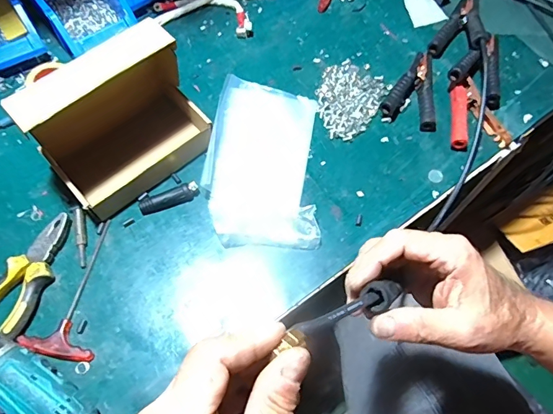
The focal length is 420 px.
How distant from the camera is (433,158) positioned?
2.049ft

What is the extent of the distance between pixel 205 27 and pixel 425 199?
463mm

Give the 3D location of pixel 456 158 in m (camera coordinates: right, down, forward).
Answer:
(0.268, -0.072, 0.625)

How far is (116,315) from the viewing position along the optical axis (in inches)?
20.50

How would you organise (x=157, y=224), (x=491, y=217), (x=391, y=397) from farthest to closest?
(x=491, y=217) > (x=157, y=224) > (x=391, y=397)

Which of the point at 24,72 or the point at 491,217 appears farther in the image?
the point at 491,217

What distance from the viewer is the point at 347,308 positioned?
27.0 centimetres

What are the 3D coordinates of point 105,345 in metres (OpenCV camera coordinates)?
(-0.204, 0.165, 0.503)

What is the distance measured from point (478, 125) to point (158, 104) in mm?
488

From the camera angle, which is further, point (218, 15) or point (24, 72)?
point (218, 15)

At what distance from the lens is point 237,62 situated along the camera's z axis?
0.701 m

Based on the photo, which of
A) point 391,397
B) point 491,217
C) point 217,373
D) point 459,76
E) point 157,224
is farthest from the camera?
point 491,217

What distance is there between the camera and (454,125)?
0.630 m

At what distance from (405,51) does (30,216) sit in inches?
24.92

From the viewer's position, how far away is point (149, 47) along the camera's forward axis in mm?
494

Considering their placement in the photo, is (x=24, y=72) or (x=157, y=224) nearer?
(x=157, y=224)

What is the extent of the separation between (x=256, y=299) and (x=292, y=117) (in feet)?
0.924

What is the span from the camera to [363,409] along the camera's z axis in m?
0.541

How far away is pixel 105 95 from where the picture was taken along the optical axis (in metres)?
0.613

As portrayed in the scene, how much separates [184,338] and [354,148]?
1.171 feet

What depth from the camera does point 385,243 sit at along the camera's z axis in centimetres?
29.7

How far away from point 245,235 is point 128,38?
0.914ft

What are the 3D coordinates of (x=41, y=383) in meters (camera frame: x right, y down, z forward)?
(-0.244, 0.184, 0.437)
